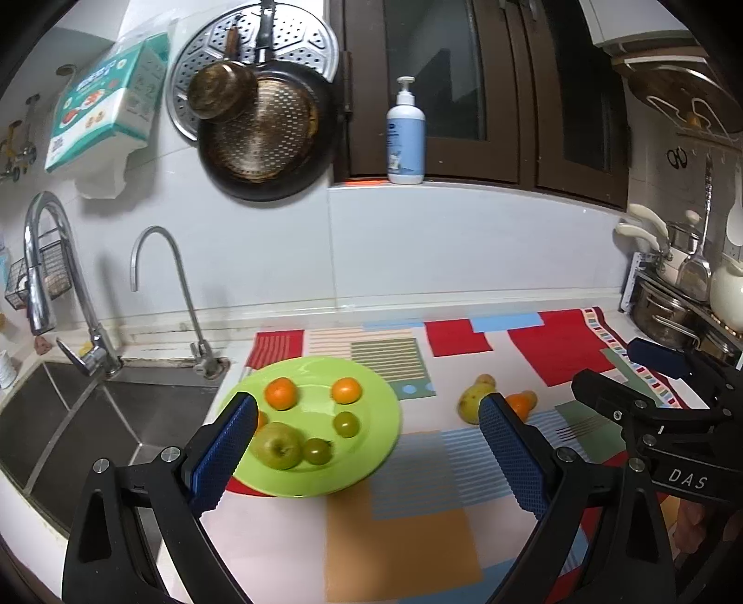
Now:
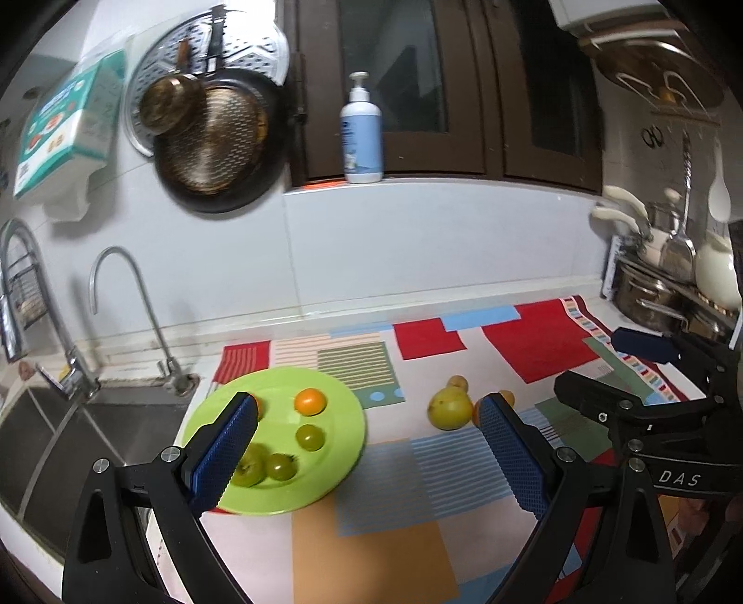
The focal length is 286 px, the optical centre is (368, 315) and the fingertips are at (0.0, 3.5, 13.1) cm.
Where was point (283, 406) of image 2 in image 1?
[318, 393]
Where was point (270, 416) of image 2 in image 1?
[304, 403]
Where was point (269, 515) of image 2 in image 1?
[304, 497]
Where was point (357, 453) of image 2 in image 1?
[392, 441]
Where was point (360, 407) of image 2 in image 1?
[396, 398]
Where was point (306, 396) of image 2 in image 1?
[343, 384]
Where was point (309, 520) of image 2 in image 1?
[343, 503]
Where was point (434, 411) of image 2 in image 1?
[465, 406]
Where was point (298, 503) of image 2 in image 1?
[335, 487]
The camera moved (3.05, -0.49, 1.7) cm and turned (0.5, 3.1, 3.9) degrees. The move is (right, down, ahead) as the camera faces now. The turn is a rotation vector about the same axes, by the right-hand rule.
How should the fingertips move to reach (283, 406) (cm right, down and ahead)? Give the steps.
Same point in image 1: (318, 393)
Lens distortion: too large to triangulate
Depth by eye: about 33.9 cm
Right of the camera: about -10.7 cm
Down from the camera: about 11.5 cm
From the fingertips = (right, down, depth) - fingertips = (-10.7, 11.5, 33.9) - (0.0, 3.5, 13.1) = (-10.7, 8.0, 20.8) cm
Would closing now pinch that exact spot? no
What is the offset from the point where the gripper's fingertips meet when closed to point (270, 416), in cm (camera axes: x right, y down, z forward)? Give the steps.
Same point in image 1: (304, 403)
Lens distortion: too large to triangulate
Depth by eye: about 32.3 cm
Right of the camera: about -12.1 cm
Down from the camera: about 12.5 cm
From the fingertips = (right, down, depth) - fingertips = (-12.1, 12.5, 32.3) - (0.0, 3.5, 13.1) = (-12.1, 9.0, 19.2) cm
Would closing now pinch that exact spot? no
